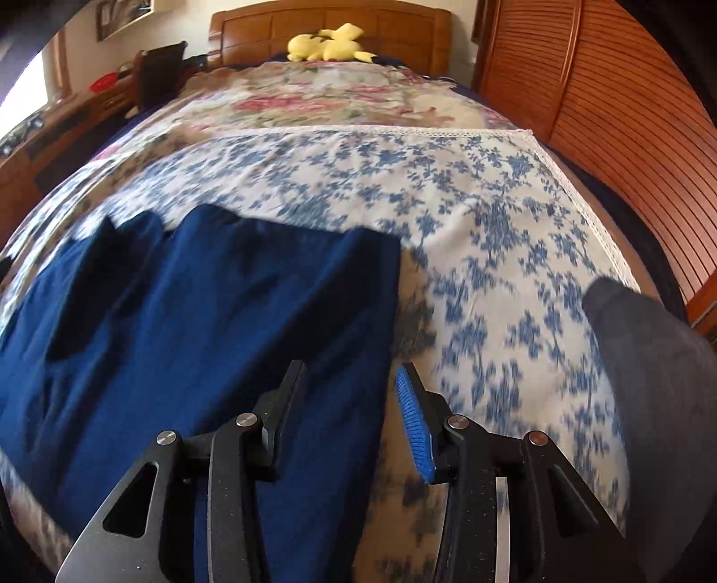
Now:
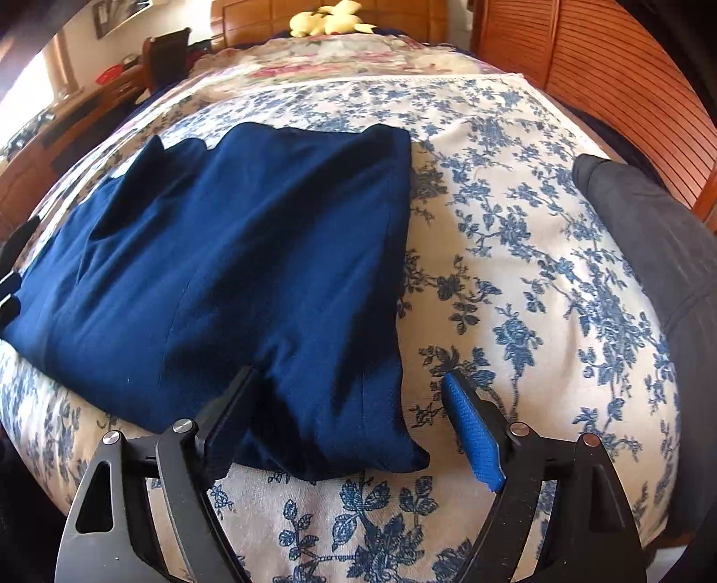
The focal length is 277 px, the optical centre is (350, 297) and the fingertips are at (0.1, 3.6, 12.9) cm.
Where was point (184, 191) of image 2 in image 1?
[136, 311]
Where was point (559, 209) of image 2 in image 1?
[560, 355]
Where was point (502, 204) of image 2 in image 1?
[497, 360]
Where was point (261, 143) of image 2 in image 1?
[215, 258]
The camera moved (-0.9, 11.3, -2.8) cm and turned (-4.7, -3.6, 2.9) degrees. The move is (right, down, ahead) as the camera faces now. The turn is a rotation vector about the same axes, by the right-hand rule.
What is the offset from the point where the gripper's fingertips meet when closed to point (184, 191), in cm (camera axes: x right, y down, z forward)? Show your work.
Match in image 1: (136, 311)
Lens distortion: too large to triangulate
Depth by eye ≈ 22.6 cm
Right of the camera ≈ -16.6 cm
Down from the camera ≈ -10.6 cm
Offset = (right, down, depth) - fingertips = (-16.6, -10.6, 22.6) - (0.1, 3.6, 12.9) = (-16.7, -14.2, 9.7) cm
Would closing now pinch that exact spot? no
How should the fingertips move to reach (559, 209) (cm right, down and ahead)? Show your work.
Match in image 1: (560, 355)
Lens distortion: too large to triangulate
Depth by eye ≈ 20.6 cm
Right of the camera ≈ 20.7 cm
Down from the camera ≈ -8.7 cm
Offset = (right, down, depth) - fingertips = (20.7, -8.7, 20.6) - (0.1, 3.6, 12.9) = (20.6, -12.3, 7.7) cm
Would closing now pinch that exact spot? no
